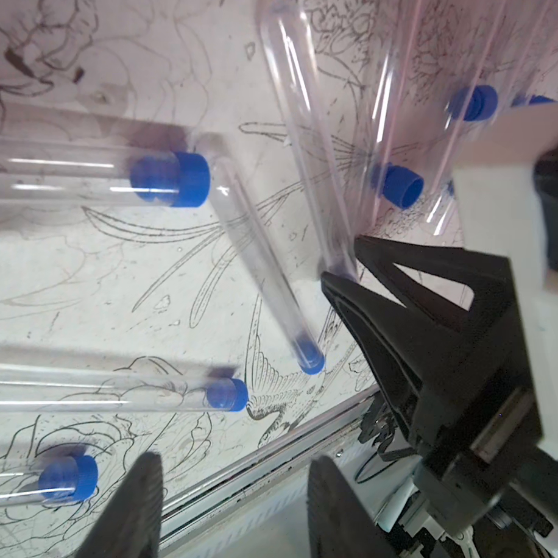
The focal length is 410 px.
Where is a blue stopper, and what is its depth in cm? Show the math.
Location: (69, 475)
Edge pixels: (38, 479), (97, 479)
Apparent size = 97 − 38 = 59 px
Physical size ≈ 2.2 cm
Depth = focal length × physical size ÷ apparent size = 410 × 2.2 ÷ 59 = 15.3 cm
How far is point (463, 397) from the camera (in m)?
0.138
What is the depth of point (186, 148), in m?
0.127
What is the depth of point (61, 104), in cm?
10.1
